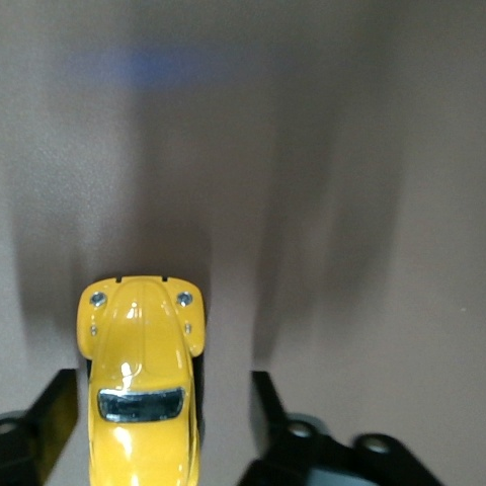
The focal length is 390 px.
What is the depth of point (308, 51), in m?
0.139
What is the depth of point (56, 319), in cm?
16.1
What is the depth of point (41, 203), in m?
0.148
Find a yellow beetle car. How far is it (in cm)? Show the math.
Pixel: (142, 324)
Opposite edges: (89, 381), (193, 381)
Size in pixels = 193 - 89 = 104 px
Real size ≈ 3.8 cm
Depth = focal length · real size / size in pixels = 390 · 3.8 / 104 = 14.2 cm
